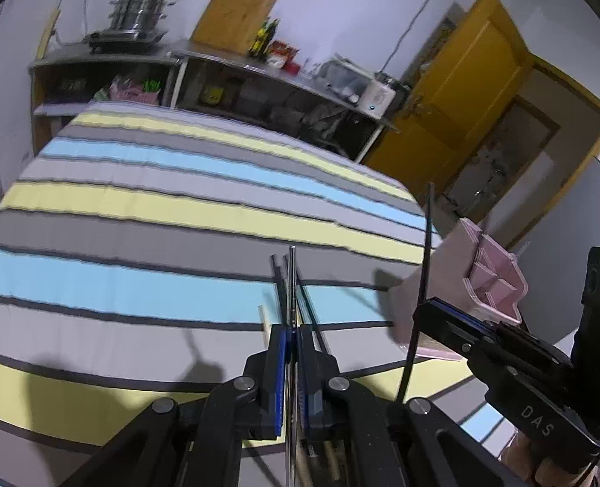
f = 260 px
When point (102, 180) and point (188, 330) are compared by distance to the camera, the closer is point (188, 330).
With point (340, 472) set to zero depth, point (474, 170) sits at 291.0 cm.
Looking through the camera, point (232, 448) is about 5.2 cm away.
